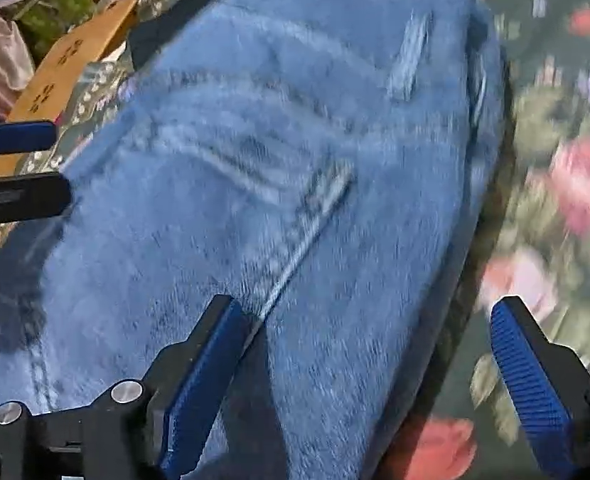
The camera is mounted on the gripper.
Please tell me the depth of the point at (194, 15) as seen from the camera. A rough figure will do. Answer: About 19 in
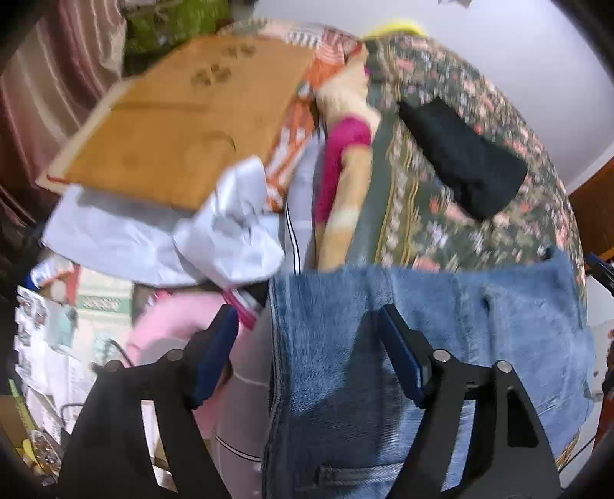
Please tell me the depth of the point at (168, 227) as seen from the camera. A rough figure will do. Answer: About 12 in
